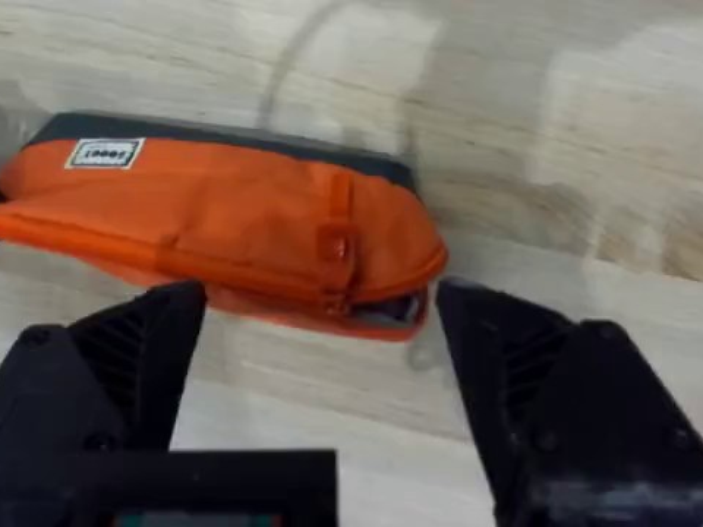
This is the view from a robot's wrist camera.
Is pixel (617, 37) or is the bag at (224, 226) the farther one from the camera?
Pixel (617, 37).
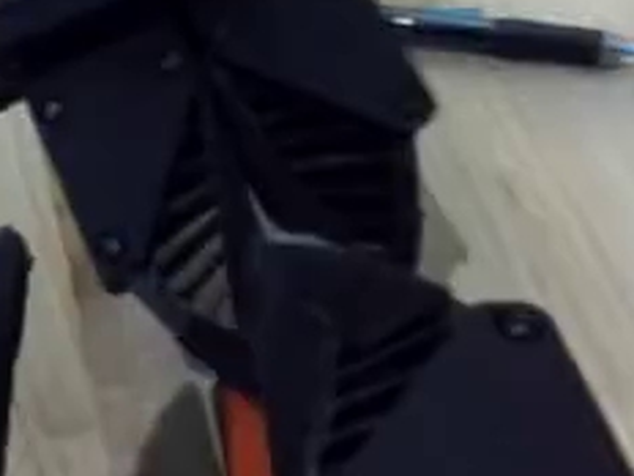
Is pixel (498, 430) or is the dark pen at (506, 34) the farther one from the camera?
The dark pen at (506, 34).
